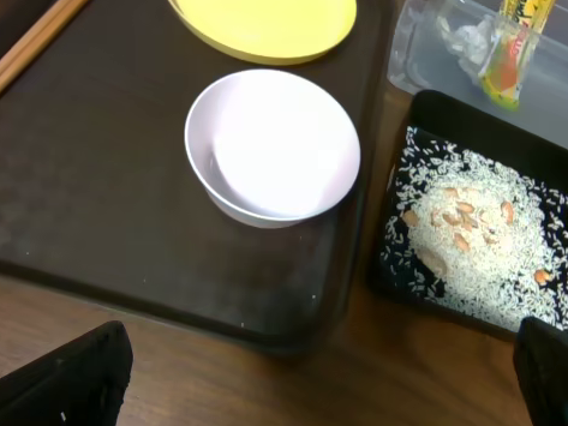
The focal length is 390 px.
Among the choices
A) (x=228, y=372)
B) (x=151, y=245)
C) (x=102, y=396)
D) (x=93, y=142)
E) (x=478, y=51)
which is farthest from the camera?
(x=478, y=51)

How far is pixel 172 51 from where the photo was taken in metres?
0.34

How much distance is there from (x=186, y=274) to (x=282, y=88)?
152 mm

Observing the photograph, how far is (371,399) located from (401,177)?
0.18m

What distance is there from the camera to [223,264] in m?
0.27

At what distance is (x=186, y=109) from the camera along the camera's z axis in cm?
31.7

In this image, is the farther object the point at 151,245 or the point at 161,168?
the point at 161,168

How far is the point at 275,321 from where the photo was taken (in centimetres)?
26.5

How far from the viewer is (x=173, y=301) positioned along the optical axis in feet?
0.85

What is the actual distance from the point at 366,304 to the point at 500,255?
5.17 inches

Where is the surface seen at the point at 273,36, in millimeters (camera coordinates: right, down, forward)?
(-10, -165, 363)

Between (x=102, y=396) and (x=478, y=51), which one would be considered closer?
(x=102, y=396)

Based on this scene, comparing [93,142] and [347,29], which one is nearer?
[93,142]

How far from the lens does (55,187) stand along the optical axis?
10.75 inches

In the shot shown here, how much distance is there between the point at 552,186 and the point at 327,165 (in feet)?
0.79

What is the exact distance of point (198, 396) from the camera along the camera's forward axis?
241mm

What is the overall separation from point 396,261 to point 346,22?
237mm

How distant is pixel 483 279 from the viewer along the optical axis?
0.31 metres

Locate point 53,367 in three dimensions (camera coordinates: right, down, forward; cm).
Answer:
(-4.4, 3.0, 7.8)

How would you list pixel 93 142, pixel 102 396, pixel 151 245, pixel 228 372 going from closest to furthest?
pixel 102 396, pixel 228 372, pixel 151 245, pixel 93 142

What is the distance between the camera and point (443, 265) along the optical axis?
30.3cm

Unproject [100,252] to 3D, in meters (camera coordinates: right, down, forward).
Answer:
(-0.119, 0.026, 0.262)
